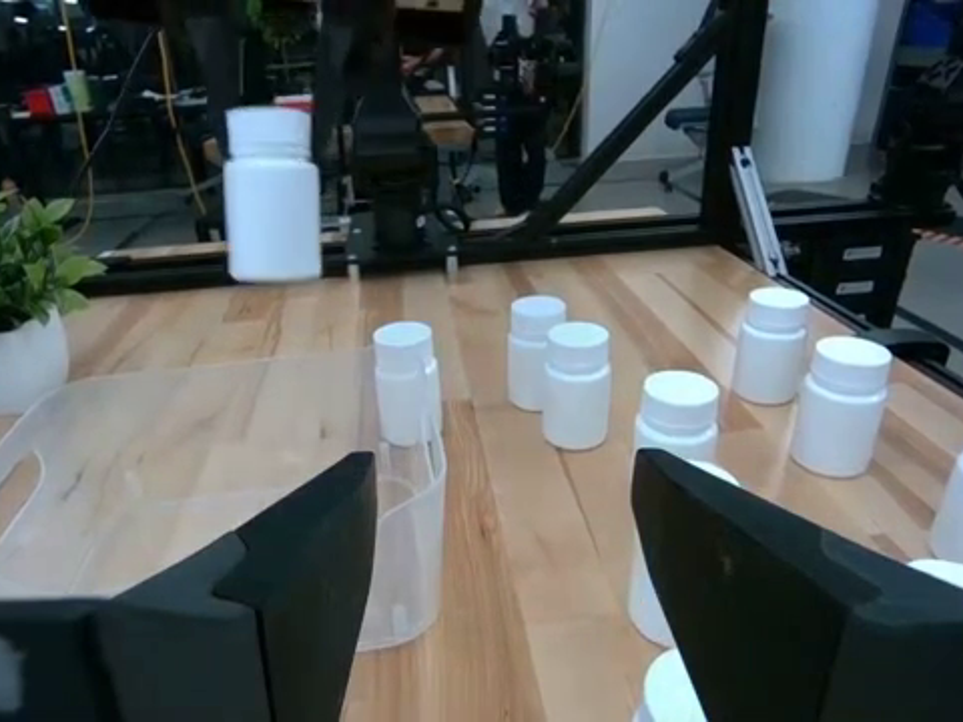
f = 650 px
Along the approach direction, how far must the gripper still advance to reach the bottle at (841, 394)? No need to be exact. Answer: 0.22 m
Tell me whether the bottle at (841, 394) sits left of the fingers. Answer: no
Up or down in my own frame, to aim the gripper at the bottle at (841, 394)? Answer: down
